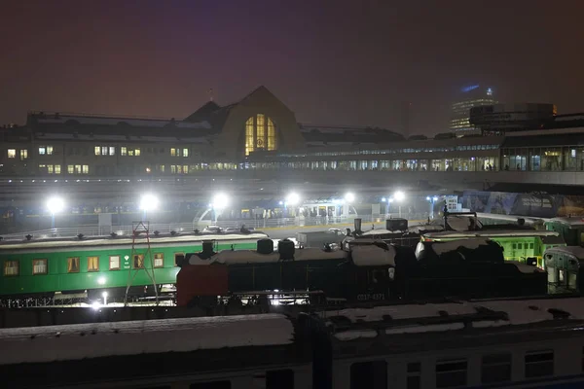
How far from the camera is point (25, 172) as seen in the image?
2313 inches

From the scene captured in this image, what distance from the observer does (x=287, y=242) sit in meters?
14.3

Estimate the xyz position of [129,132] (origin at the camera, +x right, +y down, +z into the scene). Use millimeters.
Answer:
(-23062, -8795, 70688)

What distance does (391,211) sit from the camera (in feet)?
147

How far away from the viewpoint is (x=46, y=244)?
1884 centimetres

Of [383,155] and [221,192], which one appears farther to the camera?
[383,155]

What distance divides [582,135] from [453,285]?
32515mm

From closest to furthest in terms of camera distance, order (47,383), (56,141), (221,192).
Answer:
(47,383), (221,192), (56,141)

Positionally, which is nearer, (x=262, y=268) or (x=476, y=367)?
(x=476, y=367)

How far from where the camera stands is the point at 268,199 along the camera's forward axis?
4122 centimetres

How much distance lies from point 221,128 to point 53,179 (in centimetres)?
3470

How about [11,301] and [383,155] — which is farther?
[383,155]

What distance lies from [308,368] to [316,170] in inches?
2551

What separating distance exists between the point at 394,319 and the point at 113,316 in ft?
19.8

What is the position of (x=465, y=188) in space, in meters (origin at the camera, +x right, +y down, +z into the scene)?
(16.47, -0.60, 47.09)

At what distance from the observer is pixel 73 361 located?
6.34 meters

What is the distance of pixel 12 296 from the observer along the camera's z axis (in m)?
17.9

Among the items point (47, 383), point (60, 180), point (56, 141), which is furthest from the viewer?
point (56, 141)

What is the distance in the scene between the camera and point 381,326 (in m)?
7.38

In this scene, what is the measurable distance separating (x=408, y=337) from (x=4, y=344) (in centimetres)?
560

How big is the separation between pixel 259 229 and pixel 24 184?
20.0 m

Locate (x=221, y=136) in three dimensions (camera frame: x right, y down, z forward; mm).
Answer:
(-10903, -8948, 76750)

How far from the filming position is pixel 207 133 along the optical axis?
256ft
